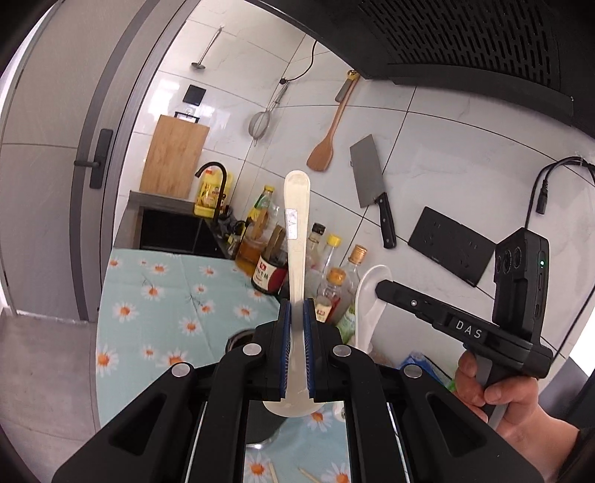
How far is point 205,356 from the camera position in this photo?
36.4 cm

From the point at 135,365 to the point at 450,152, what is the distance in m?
0.708

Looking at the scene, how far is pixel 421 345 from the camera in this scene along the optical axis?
1.271ft

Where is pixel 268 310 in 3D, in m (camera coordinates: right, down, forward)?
(-0.080, 0.161, 0.582)

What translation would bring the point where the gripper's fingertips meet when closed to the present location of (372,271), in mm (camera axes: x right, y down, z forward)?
(66, -14, 67)

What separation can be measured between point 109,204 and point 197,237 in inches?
19.43

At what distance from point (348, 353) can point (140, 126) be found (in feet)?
3.676

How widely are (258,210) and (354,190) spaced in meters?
0.353

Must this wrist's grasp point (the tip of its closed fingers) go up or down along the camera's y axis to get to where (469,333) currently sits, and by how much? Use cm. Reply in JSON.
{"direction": "down", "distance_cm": 2.2}

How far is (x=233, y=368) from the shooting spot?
0.227ft

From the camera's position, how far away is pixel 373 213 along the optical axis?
51.3cm

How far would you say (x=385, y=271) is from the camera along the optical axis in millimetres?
200

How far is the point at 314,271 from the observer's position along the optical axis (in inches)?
22.15

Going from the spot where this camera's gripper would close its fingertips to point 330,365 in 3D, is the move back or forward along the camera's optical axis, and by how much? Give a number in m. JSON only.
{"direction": "back", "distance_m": 0.055}

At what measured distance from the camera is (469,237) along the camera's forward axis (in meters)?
0.336

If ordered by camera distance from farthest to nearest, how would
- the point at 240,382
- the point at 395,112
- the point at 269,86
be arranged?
the point at 269,86 > the point at 395,112 > the point at 240,382

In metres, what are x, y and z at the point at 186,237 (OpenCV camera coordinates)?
(-0.539, -0.053, 1.014)

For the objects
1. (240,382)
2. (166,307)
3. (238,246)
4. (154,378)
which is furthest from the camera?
(238,246)

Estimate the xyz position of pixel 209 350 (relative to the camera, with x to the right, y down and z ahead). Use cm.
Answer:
(-16.9, 19.3, 38.0)

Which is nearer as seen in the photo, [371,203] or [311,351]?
[311,351]

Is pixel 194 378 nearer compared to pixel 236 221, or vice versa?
pixel 194 378

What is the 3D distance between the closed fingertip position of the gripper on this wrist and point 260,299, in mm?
507

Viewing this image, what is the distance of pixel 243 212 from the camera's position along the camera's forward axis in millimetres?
1012

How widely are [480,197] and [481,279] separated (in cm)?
15.3

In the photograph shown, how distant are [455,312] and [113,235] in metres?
1.273

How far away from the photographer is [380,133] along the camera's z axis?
507 millimetres

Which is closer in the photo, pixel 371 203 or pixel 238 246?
pixel 371 203
